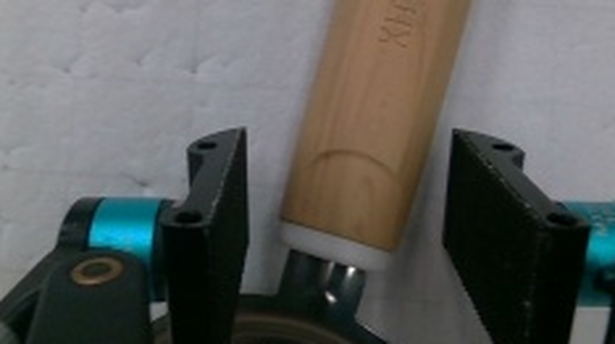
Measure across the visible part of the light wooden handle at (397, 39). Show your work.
Actual size ≈ 2.3 cm
Endpoints: (331, 20), (455, 56)
Size in pixels = √((455 - 331)² + (56 - 20)²) = 129 px
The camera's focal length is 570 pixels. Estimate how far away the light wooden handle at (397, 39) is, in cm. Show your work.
Depth = focal length · actual size / size in pixels = 570 · 2.3 / 129 = 10.2 cm
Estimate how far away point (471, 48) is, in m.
0.114
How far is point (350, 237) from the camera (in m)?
0.092
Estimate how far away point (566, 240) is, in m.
0.067
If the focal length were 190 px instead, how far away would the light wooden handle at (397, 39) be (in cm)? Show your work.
Depth = focal length · actual size / size in pixels = 190 · 2.3 / 129 = 3.4 cm
